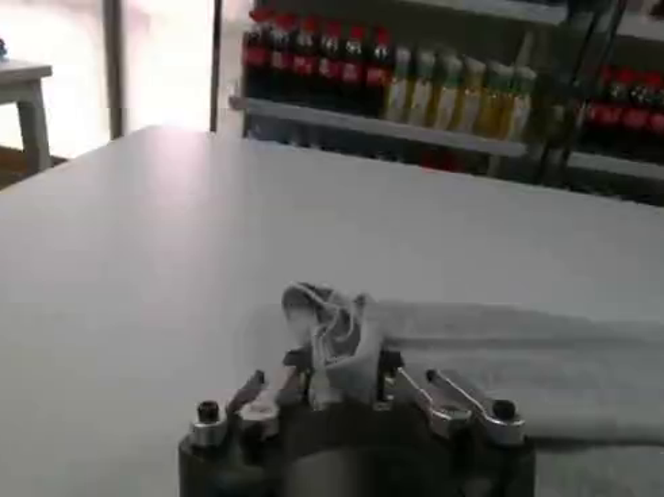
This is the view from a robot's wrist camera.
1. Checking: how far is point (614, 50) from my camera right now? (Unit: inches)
I'd estimate 50.5 in.
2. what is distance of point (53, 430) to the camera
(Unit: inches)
Its depth is about 6.2 in.
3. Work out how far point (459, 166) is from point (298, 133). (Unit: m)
0.501 m or so.
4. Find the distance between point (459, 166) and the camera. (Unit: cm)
137.4 cm or so.
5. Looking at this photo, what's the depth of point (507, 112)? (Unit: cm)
129.7 cm from the camera.
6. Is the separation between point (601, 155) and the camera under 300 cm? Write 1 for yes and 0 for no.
1
